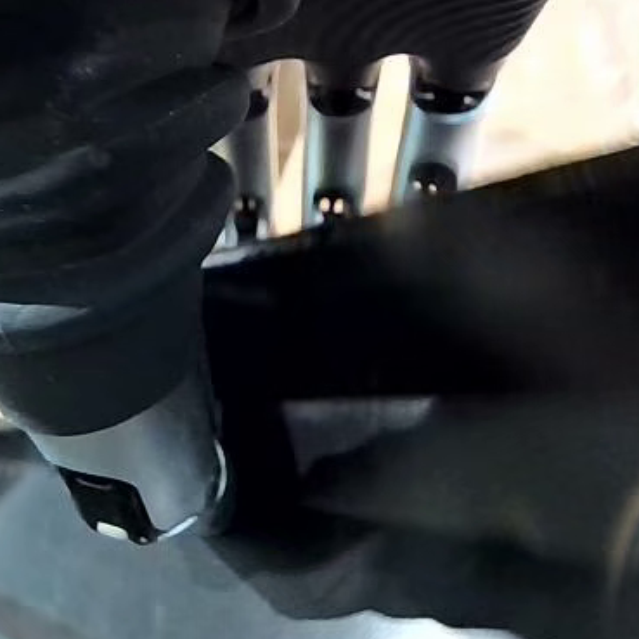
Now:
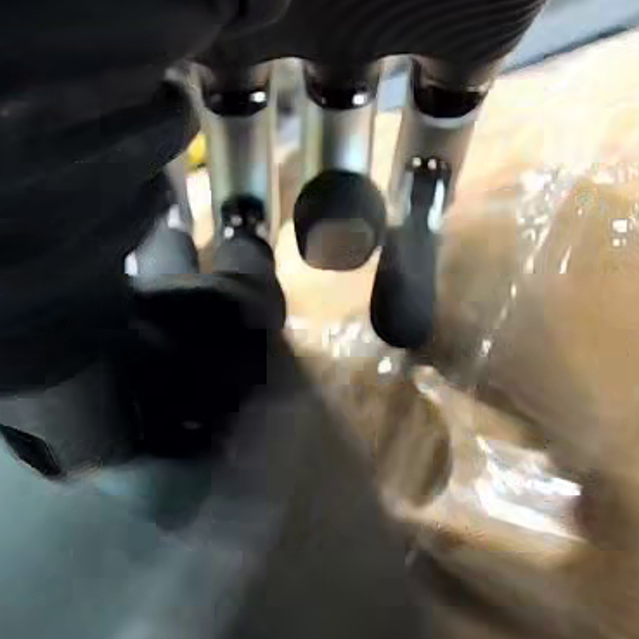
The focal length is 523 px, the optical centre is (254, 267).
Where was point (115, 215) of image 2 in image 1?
on the gripper
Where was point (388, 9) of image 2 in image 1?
on the gripper
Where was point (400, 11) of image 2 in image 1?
on the gripper
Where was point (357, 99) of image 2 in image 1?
on the gripper
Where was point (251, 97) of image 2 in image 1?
on the gripper
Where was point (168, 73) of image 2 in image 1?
on the gripper
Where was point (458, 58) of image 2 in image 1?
on the gripper
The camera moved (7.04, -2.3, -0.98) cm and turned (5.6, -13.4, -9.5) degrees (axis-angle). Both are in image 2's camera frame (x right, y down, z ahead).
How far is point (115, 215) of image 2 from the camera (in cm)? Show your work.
Same point in image 1: it moves with the camera, so can't triangulate
Estimated depth ≈ 7.1 cm
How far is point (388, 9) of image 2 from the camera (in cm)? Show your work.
Same point in image 1: it moves with the camera, so can't triangulate
Estimated depth ≈ 7.8 cm
